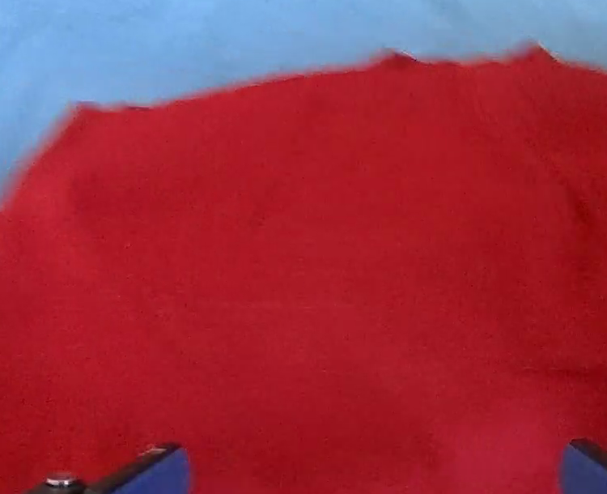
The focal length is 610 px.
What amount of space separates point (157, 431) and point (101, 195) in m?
0.111

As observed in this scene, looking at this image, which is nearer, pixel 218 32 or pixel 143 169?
pixel 143 169

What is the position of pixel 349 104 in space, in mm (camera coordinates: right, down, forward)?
(20, -68, 279)

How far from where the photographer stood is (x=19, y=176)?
26.5 cm

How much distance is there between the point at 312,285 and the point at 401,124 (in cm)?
9.8

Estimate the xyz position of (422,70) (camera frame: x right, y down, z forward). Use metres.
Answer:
(0.059, -0.092, 0.296)

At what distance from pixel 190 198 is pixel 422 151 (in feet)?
0.329

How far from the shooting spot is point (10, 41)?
1.148ft

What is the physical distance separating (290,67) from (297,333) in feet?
0.552

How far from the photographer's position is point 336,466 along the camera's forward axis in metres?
0.171

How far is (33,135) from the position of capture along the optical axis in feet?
0.936

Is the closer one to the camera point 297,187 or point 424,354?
point 424,354

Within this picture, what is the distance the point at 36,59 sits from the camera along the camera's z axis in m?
0.333

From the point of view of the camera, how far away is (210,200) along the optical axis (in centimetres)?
24.2

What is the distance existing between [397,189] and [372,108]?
5.5 cm

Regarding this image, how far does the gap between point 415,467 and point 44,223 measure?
17.7 centimetres

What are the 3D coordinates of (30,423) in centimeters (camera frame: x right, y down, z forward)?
(-9.5, 5.7, 18.3)

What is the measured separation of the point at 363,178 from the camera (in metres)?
0.246

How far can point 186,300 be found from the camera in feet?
0.691

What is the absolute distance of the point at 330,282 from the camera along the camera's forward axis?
212 mm

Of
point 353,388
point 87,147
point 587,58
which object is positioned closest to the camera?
point 353,388

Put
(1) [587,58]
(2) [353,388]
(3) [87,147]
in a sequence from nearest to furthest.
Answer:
(2) [353,388] → (3) [87,147] → (1) [587,58]

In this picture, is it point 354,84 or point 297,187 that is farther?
point 354,84
